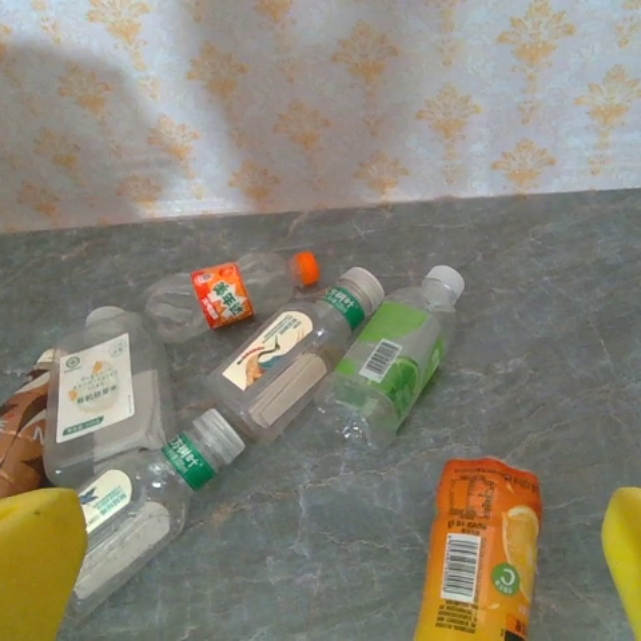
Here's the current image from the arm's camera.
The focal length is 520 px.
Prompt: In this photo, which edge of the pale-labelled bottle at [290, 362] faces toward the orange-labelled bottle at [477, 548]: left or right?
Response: Right.

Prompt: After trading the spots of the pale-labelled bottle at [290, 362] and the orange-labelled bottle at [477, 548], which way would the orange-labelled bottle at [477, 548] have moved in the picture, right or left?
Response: Left.

